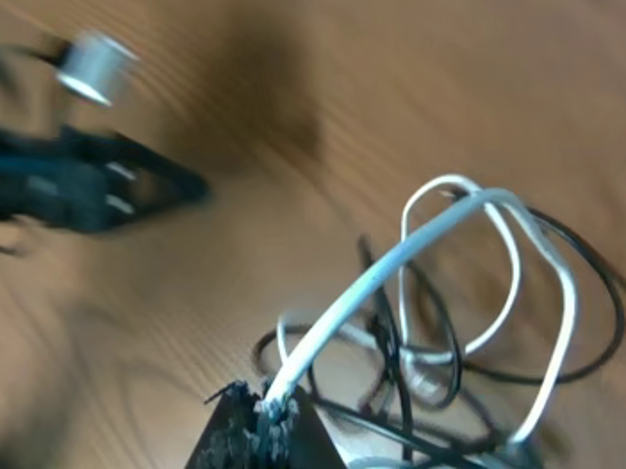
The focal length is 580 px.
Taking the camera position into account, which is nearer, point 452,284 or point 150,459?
point 452,284

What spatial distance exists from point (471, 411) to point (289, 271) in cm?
16.4

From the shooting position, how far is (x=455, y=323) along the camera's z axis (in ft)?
1.319

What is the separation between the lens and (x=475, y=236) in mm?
410

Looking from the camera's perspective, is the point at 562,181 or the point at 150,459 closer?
the point at 562,181

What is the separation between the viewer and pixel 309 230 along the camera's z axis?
0.461 m

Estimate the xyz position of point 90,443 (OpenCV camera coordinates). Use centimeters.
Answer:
(-19.9, 18.7, 50.0)

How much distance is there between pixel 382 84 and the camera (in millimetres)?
465

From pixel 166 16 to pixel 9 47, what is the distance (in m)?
0.249

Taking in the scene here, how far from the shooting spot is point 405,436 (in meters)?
0.398

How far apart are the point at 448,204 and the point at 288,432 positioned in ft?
1.195

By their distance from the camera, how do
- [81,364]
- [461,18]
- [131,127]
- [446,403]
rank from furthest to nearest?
[131,127]
[81,364]
[461,18]
[446,403]

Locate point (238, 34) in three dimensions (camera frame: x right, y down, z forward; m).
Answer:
(-0.071, -0.188, 0.536)

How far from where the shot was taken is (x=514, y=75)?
425 millimetres

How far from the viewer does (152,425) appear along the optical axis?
18.85 inches

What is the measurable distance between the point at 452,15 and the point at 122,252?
0.351 m

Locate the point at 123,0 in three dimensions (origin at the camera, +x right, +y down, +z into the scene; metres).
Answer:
(-0.208, -0.257, 0.612)

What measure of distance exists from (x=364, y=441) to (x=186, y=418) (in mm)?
151

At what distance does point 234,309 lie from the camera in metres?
0.472

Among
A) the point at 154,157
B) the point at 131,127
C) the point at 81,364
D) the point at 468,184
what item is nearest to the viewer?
the point at 154,157

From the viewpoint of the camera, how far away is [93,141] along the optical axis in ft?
1.172

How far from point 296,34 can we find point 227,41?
0.073 meters

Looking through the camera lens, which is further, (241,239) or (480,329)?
(241,239)
